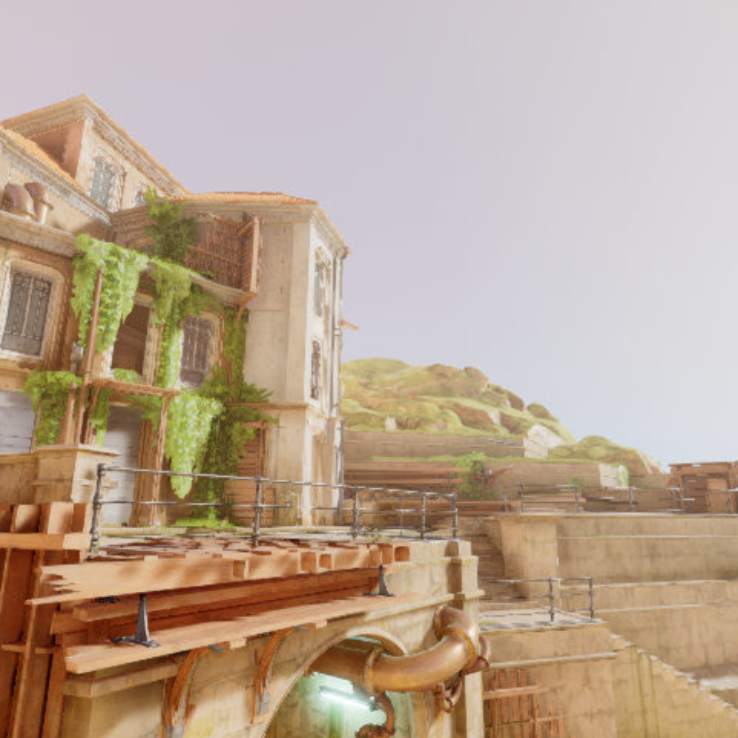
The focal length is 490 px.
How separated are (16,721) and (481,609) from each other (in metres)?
10.8

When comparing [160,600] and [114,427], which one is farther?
[114,427]

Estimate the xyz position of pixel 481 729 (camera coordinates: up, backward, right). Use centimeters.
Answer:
(-707, -901, 220)

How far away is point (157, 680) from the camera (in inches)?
185

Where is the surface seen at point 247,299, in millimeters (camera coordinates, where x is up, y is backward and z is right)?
(2557, -19162, -4602)

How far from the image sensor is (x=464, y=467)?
2250cm

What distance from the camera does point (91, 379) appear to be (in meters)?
15.5

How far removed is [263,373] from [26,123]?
15101 mm

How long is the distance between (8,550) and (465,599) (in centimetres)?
756

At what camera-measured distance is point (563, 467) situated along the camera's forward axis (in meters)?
22.8

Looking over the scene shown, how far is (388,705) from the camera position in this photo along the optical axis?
8.01 metres

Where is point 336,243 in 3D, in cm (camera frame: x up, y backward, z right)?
(570, -2323, -145)

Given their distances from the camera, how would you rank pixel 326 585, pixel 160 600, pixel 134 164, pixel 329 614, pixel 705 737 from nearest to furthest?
pixel 160 600
pixel 329 614
pixel 326 585
pixel 705 737
pixel 134 164

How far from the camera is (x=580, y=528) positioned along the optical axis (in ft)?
48.4

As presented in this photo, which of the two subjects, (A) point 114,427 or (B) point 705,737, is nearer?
(B) point 705,737

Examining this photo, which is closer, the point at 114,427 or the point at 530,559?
the point at 530,559

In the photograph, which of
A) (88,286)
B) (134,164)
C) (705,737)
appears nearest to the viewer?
(705,737)

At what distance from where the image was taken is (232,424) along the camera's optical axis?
720 inches

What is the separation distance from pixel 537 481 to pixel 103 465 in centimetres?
2089

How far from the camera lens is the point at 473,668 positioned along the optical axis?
8.50 m

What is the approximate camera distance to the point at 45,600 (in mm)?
3695

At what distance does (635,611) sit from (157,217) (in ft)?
73.3

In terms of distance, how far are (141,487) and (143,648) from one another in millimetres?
13327
